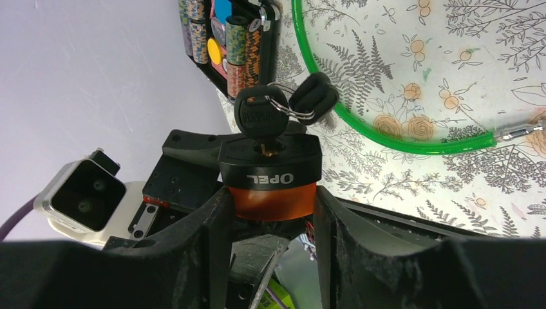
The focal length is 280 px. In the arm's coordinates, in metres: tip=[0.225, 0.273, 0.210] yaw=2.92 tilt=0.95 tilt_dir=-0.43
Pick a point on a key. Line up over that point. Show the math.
Key: pixel (262, 121)
Where the gripper would land: (464, 88)
Gap right in the picture ≈ 0.002 m
Gap up in the picture ≈ 0.049 m, ignoring height (the point only appears below the landing spot because of the viewpoint)
Picture right, in the arm's axes = (cos(yaw), sin(yaw)) = (cos(2.92), sin(2.92)) = (-0.976, 0.220)
Picture up, in the arm's axes = (-sin(yaw), cos(yaw)) = (-0.220, -0.976)
Move = gap right × picture right + gap up × picture up = 0.002 × (-0.976, 0.220) + 0.049 × (-0.220, -0.976) = (-0.013, -0.047) m
Goal = tip + move = (0.225, 0.273) + (-0.013, -0.047) = (0.212, 0.226) m
Distance to move = √((-0.013)² + (-0.047)²) = 0.049 m
Lined up before the move (within 0.02 m)? 0.049 ≥ 0.02, so no
